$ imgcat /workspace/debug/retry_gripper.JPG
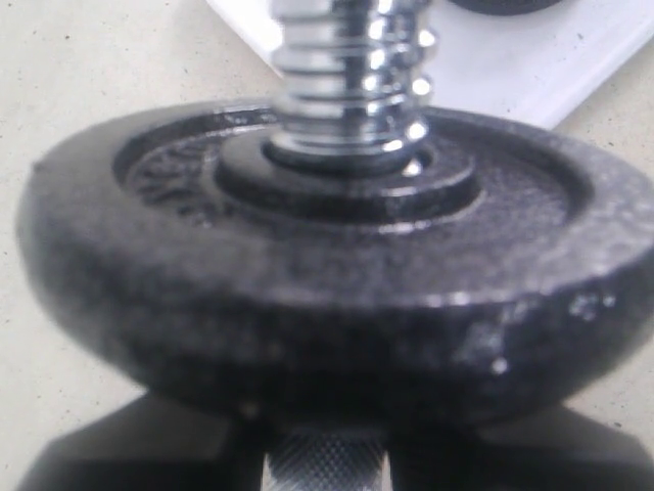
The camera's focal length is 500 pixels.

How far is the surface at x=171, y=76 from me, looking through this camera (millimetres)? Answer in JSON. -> {"estimate_mm": 296}
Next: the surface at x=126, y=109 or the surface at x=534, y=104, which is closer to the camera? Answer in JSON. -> {"estimate": "surface at x=534, y=104"}
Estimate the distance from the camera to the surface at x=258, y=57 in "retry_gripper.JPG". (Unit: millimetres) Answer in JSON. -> {"estimate_mm": 291}
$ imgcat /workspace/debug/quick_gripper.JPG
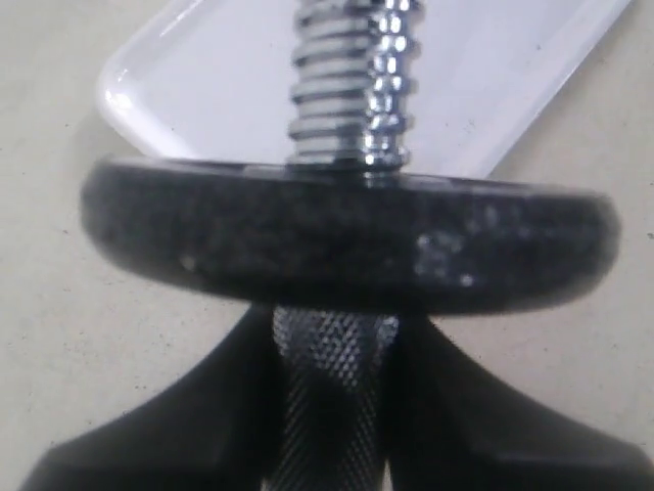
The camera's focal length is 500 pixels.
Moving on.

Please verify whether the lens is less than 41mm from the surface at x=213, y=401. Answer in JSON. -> {"estimate": false}
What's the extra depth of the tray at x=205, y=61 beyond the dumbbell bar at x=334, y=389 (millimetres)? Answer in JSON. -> {"estimate_mm": 216}
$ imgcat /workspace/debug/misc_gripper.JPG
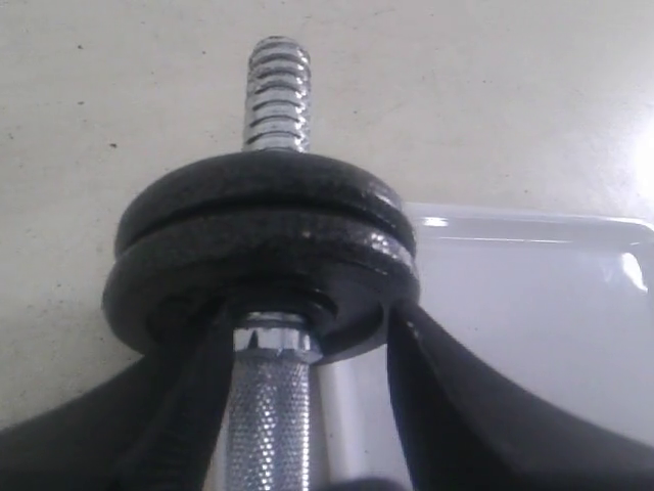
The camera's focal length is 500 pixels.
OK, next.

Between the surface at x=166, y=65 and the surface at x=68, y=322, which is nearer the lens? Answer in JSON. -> {"estimate": "surface at x=68, y=322"}
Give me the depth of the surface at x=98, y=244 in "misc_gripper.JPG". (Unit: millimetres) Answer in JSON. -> {"estimate_mm": 190}
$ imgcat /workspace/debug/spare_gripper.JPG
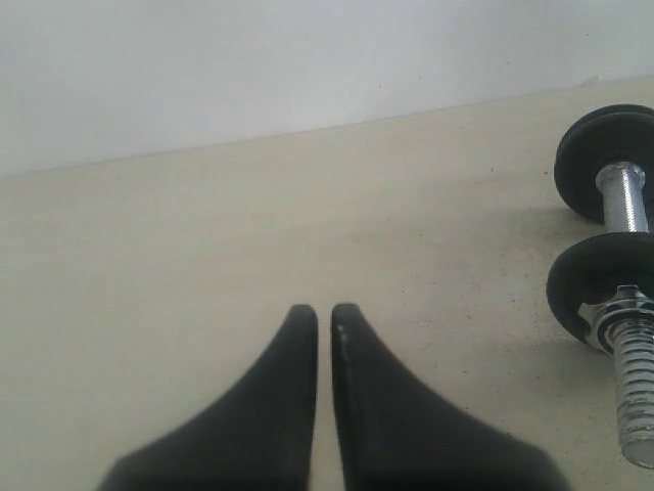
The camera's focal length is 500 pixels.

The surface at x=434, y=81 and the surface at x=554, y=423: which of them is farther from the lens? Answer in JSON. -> {"estimate": "surface at x=434, y=81"}
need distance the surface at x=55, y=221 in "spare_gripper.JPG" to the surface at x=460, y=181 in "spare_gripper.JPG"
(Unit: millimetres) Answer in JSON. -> {"estimate_mm": 431}
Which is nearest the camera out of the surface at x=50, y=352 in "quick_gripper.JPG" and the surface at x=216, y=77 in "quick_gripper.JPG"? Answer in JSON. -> {"estimate": "surface at x=50, y=352 in \"quick_gripper.JPG\""}
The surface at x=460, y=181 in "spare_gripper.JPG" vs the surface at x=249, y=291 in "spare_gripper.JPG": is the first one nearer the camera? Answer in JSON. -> {"estimate": false}
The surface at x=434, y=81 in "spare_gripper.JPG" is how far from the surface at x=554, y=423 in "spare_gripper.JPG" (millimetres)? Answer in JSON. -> {"estimate_mm": 442}
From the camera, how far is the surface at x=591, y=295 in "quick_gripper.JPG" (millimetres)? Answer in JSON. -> {"estimate_mm": 222}
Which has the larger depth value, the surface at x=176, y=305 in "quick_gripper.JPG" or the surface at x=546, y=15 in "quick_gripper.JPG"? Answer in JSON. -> {"estimate": "surface at x=546, y=15 in \"quick_gripper.JPG\""}
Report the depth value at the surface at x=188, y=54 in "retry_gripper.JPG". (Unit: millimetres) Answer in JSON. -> {"estimate_mm": 298}
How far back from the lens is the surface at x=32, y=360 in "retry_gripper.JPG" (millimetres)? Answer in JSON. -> {"estimate_mm": 263}
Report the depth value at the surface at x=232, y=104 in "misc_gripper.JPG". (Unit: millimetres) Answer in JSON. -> {"estimate_mm": 236}
